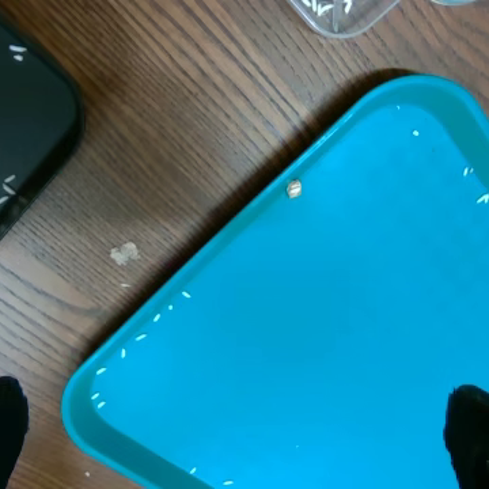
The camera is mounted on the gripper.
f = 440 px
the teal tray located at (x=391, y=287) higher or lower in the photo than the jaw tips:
Higher
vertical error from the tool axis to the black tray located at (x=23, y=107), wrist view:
Up 3.9 cm
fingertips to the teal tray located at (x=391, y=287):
21.0 cm
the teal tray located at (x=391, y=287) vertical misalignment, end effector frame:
Down 7.5 cm
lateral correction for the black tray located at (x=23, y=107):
Left
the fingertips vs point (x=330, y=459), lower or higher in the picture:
Higher
